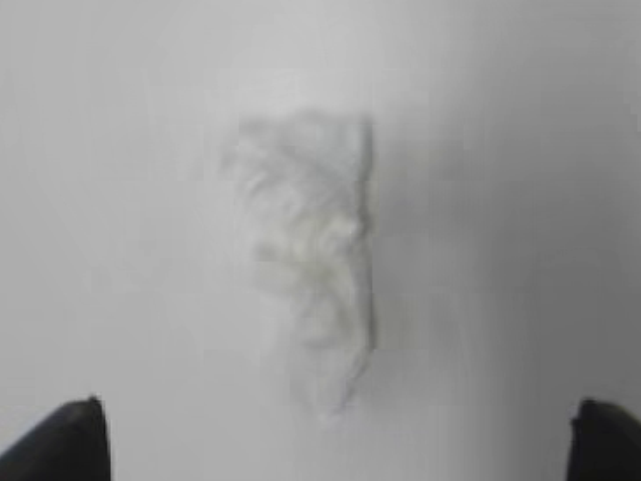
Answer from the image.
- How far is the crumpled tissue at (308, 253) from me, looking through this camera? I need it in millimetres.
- 260 millimetres
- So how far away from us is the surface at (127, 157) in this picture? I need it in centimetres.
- 28.0 centimetres
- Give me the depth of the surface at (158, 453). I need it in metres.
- 0.302 metres
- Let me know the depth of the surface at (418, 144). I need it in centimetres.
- 26.6 centimetres
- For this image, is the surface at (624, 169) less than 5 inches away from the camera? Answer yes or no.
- no
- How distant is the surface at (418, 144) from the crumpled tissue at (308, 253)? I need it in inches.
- 1.9 inches
